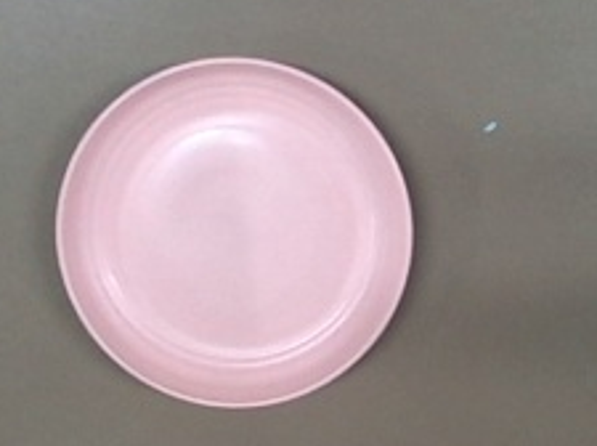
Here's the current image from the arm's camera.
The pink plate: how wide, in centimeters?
19.8 centimeters
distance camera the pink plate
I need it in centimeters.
59.0 centimeters
